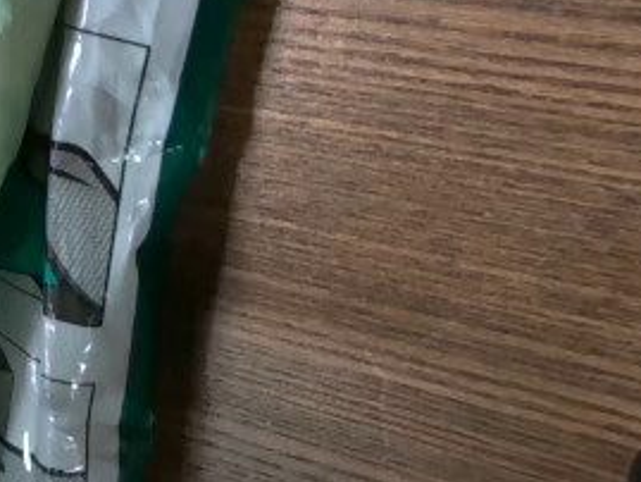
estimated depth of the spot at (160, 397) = 5 inches
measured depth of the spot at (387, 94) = 4 inches
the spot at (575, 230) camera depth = 4 inches
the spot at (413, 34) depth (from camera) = 4 inches
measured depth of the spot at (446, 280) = 4 inches
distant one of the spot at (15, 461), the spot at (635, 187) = the spot at (15, 461)
